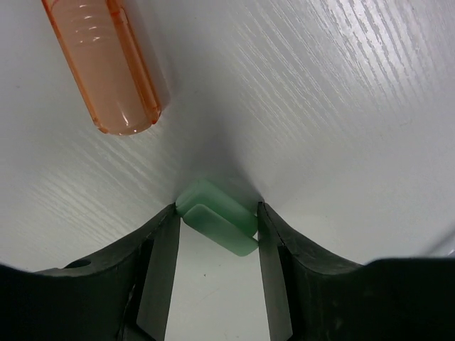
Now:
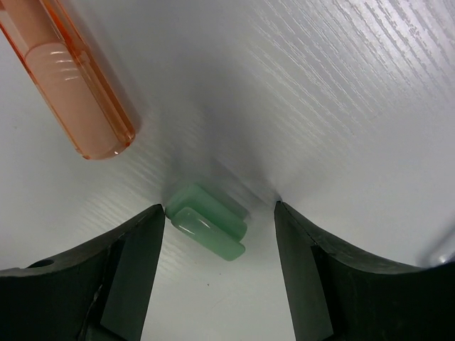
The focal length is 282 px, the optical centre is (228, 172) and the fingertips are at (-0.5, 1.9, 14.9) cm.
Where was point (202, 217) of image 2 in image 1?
[216, 214]
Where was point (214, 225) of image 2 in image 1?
[228, 222]
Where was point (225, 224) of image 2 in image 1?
[239, 220]
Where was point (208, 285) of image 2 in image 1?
[204, 276]
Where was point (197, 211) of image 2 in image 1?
[210, 208]
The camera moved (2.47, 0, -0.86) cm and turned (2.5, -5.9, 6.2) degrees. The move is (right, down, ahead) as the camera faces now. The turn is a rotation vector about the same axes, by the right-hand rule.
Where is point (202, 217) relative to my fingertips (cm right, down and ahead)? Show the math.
In image 1: (216, 214)
Lens distortion: small
Without the rotation = (216, 214) rotated by (-2.5, 5.9, -6.2) degrees = (250, 226)
Disparity in x = 250 - 202 = 48 px
Pixels from centre = 250 - 228 = 22 px
Depth = (focal length * move right - pixels from centre * move ahead) / disparity = (282 * 2.47 - 22 * (-0.86)) / 48 = (696.54 - (-18.92)) / 48 = 715.46 / 48 = 14.9 cm
Right of the camera = (x - centre x) * depth / focal length = (202 - 228) * 14.9 / 282 = -1.4 cm
Down from the camera = (y - centre y) * depth / focal length = (217 - 172) * 14.9 / 282 = 2.4 cm
From the fingertips = (right, down, depth) - fingertips = (-1.4, 2.4, 14.9) - (-0.5, 1.9, 14.9) = (-0.9, 0.5, 0.0) cm
Between the fingers? yes
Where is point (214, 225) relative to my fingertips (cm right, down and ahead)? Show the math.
In image 1: (228, 222)
Lens distortion: small
Without the rotation = (228, 222) rotated by (-2.5, 5.9, -6.2) degrees = (263, 233)
Disparity in x = 263 - 214 = 49 px
Pixels from centre = 263 - 228 = 35 px
Depth = (focal length * move right - pixels from centre * move ahead) / disparity = (282 * 2.47 - 35 * (-0.86)) / 49 = (696.54 - (-30.1)) / 49 = 726.64 / 49 = 14.8 cm
Right of the camera = (x - centre x) * depth / focal length = (214 - 228) * 14.8 / 282 = -0.7 cm
Down from the camera = (y - centre y) * depth / focal length = (225 - 172) * 14.8 / 282 = 2.8 cm
From the fingertips = (right, down, depth) - fingertips = (-0.7, 2.8, 14.8) - (-0.5, 1.9, 14.9) = (-0.2, 0.9, -0.1) cm
Between the fingers? yes
